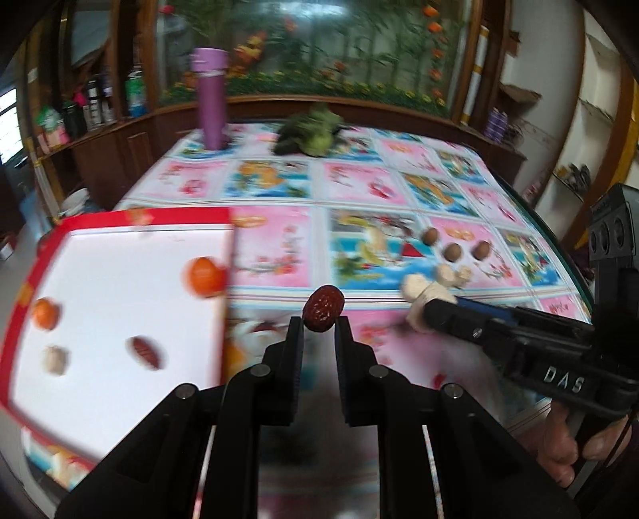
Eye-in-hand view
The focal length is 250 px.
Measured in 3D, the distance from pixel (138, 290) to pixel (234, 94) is 122.3 centimetres.
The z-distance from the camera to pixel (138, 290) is 18.1 centimetres.
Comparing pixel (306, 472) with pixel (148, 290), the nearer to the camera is pixel (306, 472).
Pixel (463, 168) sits 48.4 centimetres from the camera.
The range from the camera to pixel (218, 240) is 24.0 centimetres.
